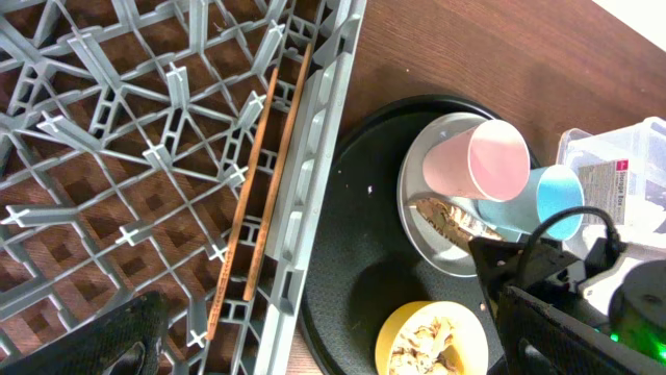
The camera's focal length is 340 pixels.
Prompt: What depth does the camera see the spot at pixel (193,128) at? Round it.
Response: The depth is 11 inches.

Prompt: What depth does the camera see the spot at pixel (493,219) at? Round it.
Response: The depth is 15 inches.

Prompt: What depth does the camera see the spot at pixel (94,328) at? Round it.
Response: The depth is 3 inches.

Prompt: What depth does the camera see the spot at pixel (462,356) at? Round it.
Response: The depth is 14 inches.

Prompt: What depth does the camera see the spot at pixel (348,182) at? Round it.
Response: The depth is 14 inches.

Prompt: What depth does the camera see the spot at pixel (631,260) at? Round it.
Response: The depth is 11 inches.

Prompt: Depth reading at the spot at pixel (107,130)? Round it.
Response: 10 inches, roughly.

